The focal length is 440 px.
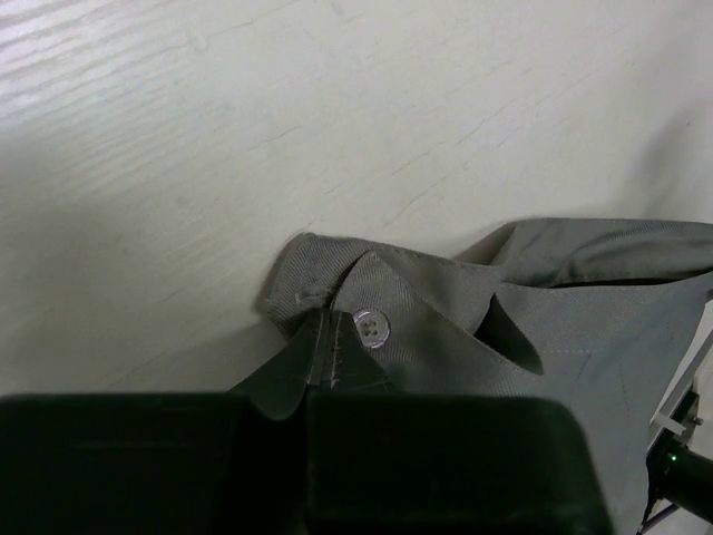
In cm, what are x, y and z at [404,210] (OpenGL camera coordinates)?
(2.2, 2.4, -17.0)

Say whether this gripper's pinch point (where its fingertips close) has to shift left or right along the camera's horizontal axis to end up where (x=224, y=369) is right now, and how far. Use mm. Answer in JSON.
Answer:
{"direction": "left", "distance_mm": 34}

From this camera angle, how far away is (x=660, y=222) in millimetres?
258

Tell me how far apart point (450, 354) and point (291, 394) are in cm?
11.0

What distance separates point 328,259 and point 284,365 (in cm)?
5.8

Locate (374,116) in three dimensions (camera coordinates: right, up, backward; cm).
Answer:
(0.9, 5.4, -15.1)

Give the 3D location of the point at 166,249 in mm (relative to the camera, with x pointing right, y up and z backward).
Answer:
(-49, 6, -119)

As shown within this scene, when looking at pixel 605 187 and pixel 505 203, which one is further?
pixel 605 187

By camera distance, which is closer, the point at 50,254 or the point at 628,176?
the point at 50,254

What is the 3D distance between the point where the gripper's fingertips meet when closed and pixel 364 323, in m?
0.017

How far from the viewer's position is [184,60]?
11.1 cm

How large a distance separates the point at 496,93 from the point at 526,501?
19.0 cm

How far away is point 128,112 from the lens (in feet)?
0.347

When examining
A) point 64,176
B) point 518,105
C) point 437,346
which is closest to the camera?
point 64,176

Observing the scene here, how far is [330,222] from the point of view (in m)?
0.150

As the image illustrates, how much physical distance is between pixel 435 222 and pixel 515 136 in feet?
0.204

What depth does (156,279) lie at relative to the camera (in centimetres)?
11.9

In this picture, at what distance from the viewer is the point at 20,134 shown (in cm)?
9.5

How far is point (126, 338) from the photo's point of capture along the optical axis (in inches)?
4.64

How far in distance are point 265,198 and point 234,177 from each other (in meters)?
0.012

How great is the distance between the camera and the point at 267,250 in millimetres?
138

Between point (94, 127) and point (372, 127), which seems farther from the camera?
point (372, 127)

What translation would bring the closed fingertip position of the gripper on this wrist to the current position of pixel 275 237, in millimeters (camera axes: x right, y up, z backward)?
(-18, 27, 11)

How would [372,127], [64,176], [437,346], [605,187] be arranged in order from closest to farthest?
[64,176], [372,127], [437,346], [605,187]

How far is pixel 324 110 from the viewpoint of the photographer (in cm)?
13.9

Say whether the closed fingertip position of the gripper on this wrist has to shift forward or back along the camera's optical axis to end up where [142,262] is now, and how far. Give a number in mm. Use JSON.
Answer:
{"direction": "back", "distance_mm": 34}

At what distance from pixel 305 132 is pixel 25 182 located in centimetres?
7.5
